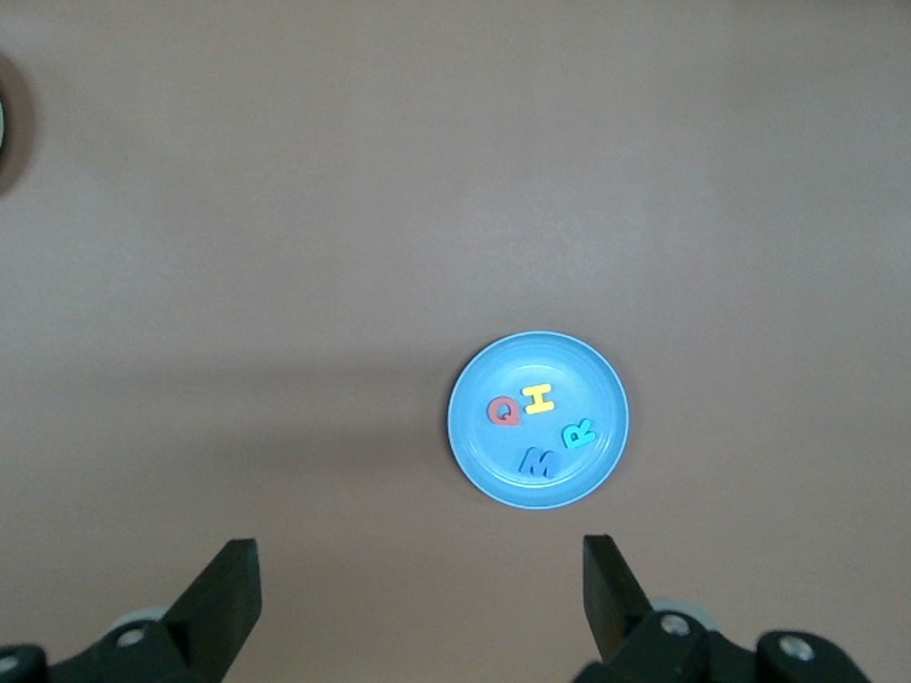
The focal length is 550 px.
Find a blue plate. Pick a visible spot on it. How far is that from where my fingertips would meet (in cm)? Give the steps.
Where the fingertips would meet: pixel (422, 544), depth ≈ 16.4 cm
Blue plate: pixel (538, 409), depth ≈ 61.3 cm
Ahead = object depth - fingertip depth = 61.3 - 16.4 = 44.9 cm
Right of the fingertips ≈ 10.0 cm
Down from the fingertips ≈ 1.3 cm
Straight-line distance = sqrt(ahead^2 + right^2 + down^2) = sqrt(44.9^2 + 10.0^2 + 1.3^2) = 46.0 cm
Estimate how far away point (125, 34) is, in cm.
58.5
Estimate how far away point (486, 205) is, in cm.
60.3
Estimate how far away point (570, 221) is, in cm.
60.4
